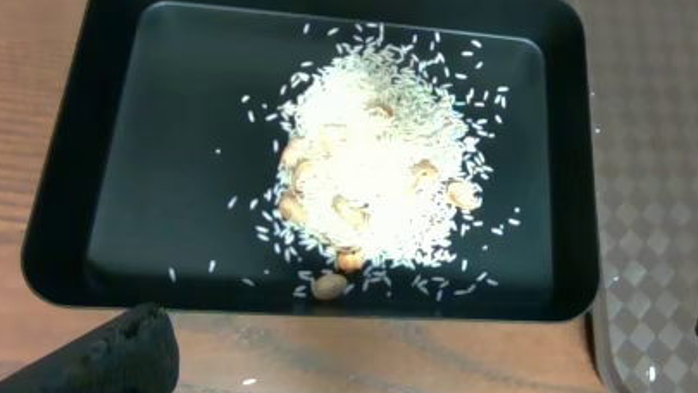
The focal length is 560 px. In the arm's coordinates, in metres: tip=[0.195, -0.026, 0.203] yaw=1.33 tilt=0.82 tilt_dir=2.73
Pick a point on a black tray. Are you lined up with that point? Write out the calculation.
Black tray: pixel (104, 164)
Spot straight below the gripper: (356, 330)
Offset right in the picture ≈ -0.138 m
Offset up in the picture ≈ 0.080 m
Picture right, in the arm's axes = (cos(yaw), sin(yaw)) = (cos(1.33), sin(1.33)) = (0.238, 0.971)
Picture up, in the arm's axes = (-sin(yaw), cos(yaw)) = (-0.971, 0.238)
Move = offset right × picture right + offset up × picture up = -0.138 × (0.238, 0.971) + 0.080 × (-0.971, 0.238) = (-0.111, -0.115) m
Goal = tip + move = (0.195, -0.026) + (-0.111, -0.115) = (0.084, -0.141) m
Length of the move = √((-0.111)² + (-0.115)²) = 0.160 m
Lined up (within 0.02 m)? 0.160 ≥ 0.02, so no
